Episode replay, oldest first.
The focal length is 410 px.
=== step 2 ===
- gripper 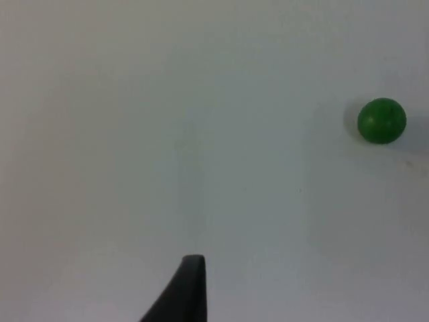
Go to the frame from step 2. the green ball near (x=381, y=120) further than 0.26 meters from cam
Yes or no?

yes

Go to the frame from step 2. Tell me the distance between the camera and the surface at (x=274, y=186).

0.404 meters

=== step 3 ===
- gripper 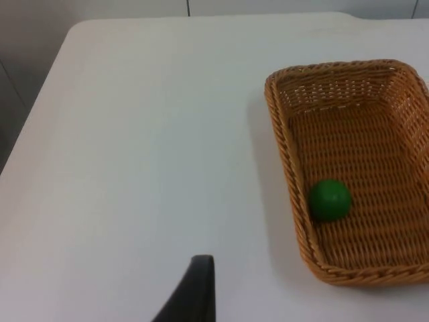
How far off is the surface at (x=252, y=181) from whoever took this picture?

0.509 meters

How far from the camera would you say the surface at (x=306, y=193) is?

0.481 meters

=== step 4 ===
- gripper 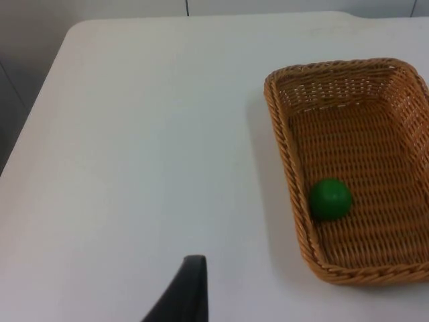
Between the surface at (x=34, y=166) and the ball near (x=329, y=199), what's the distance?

0.380 meters

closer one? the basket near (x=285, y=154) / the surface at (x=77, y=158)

the basket near (x=285, y=154)

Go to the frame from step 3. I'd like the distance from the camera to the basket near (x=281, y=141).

0.473 meters

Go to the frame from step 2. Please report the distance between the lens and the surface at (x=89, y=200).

0.387 meters

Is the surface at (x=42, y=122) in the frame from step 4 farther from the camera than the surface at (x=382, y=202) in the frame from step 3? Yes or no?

yes

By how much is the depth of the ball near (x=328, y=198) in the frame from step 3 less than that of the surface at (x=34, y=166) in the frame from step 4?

0.114 meters

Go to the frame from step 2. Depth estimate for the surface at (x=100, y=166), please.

0.399 meters

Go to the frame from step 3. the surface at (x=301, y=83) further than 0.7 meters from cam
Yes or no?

no

